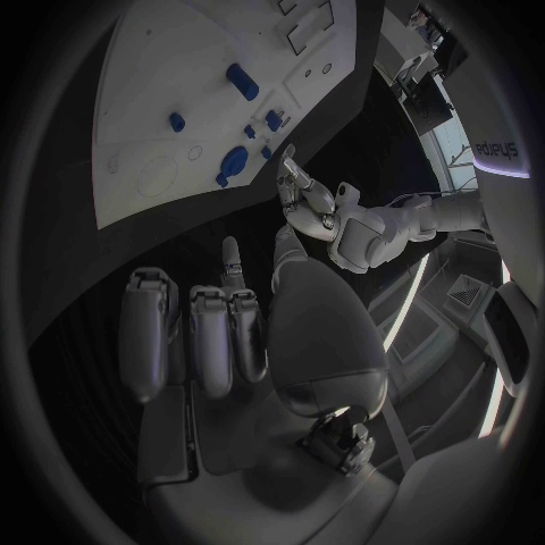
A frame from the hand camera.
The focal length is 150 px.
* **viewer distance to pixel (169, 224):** 0.29m
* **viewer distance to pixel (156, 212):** 0.22m
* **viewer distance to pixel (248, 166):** 0.34m
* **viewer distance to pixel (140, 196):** 0.16m
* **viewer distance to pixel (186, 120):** 0.12m
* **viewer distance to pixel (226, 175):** 0.28m
